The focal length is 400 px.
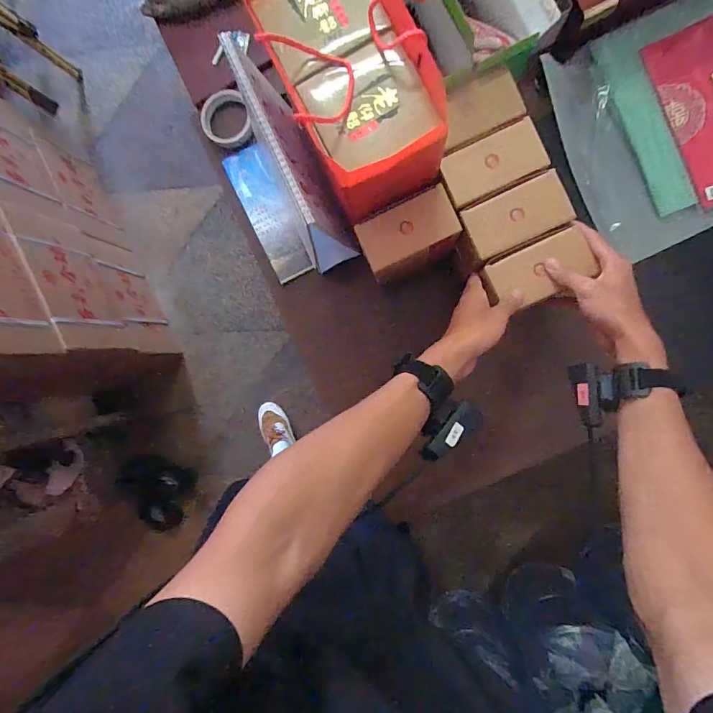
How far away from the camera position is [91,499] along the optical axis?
53.75 inches

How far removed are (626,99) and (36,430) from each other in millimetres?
1539

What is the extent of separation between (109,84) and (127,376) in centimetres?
108.5

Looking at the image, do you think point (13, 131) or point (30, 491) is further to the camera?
point (30, 491)

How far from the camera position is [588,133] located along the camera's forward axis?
60.9cm

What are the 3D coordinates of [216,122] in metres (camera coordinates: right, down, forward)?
(-0.232, -0.388, 0.670)

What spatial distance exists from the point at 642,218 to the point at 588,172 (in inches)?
4.33

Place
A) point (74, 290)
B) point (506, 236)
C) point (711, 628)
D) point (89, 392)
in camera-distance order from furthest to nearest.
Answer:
1. point (89, 392)
2. point (74, 290)
3. point (506, 236)
4. point (711, 628)

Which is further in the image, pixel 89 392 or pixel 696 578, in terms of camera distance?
pixel 89 392

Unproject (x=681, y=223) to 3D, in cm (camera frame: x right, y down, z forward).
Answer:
(49.6, -20.4, 61.8)

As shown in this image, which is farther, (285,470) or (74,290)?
(74,290)

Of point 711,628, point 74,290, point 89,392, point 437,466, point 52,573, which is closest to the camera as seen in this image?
point 711,628

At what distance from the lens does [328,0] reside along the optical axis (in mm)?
418

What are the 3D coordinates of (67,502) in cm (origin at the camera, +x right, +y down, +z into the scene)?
(-94.5, 47.8, 132.1)

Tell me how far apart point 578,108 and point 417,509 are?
2.230 feet

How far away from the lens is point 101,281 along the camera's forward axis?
3.813ft

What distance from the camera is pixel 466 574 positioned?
0.661m

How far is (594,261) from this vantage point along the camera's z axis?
47.5 centimetres

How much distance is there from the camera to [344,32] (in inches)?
16.33

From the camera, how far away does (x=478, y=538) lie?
671 millimetres

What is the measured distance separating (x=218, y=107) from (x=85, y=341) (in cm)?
72.0

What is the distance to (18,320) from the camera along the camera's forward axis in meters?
0.875

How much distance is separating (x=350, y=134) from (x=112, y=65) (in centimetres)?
161.6
